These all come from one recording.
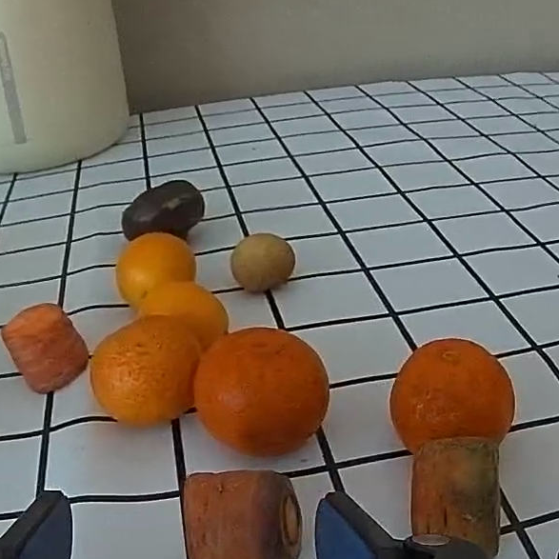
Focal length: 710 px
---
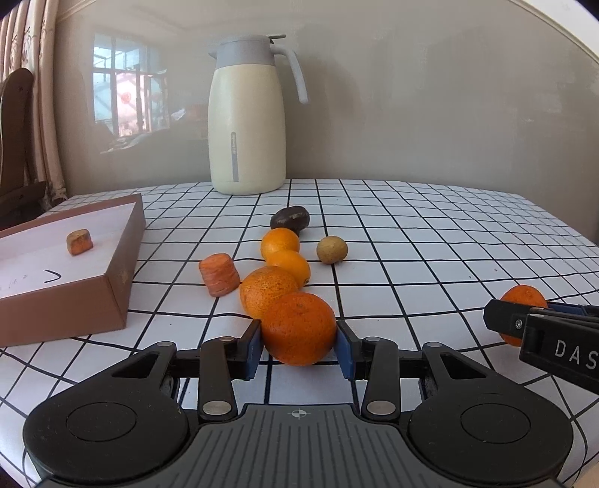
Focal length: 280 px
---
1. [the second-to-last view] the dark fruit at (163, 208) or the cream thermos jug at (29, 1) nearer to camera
dark fruit
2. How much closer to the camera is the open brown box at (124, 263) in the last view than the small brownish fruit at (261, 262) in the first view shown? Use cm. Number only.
9.9
